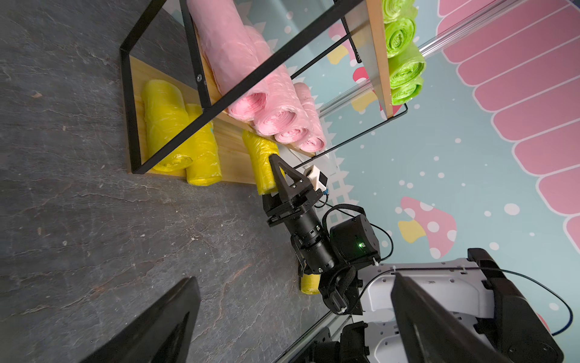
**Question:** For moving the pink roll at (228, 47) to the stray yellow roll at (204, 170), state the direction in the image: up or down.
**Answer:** down

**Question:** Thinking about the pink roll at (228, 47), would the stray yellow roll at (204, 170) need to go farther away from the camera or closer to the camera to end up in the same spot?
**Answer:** closer

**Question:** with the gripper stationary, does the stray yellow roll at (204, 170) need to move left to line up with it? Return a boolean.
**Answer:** False

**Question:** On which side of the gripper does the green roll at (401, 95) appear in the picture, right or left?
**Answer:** right

